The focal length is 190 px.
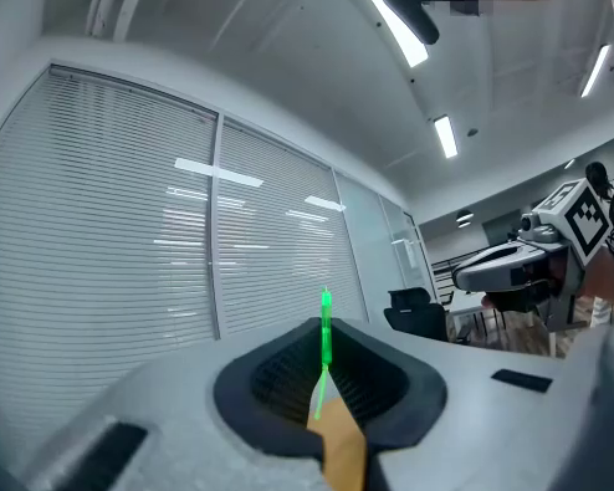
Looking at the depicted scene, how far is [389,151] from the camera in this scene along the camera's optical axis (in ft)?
9.925

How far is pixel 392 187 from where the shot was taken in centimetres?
309.4

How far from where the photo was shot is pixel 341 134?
2.082 metres

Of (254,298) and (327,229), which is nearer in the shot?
(254,298)

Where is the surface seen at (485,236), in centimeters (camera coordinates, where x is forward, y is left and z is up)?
(478.1, -599.1, 16.6)

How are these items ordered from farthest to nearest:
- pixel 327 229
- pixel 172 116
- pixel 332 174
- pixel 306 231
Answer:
pixel 332 174 > pixel 327 229 > pixel 306 231 > pixel 172 116

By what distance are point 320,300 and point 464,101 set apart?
3857mm

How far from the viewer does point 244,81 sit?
3.712ft

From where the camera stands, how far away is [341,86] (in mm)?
1810

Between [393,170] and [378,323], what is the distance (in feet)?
10.058

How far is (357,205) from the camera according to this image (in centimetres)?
182.4

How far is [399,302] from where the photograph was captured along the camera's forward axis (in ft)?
4.315

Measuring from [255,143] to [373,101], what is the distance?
6.595 feet

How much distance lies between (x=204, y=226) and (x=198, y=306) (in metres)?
0.329

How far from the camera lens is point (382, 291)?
167.5cm

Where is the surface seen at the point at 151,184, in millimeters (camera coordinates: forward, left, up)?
(624, 637, 231)

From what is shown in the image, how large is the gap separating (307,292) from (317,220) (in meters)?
0.516

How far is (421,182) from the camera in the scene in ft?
11.547

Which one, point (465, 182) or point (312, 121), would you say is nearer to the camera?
point (312, 121)

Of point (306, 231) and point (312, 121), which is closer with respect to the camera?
point (306, 231)

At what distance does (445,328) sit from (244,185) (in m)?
1.613

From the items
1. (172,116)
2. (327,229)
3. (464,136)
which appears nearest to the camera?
(172,116)

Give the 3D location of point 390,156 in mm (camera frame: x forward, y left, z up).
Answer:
(3167, -1616, 1726)
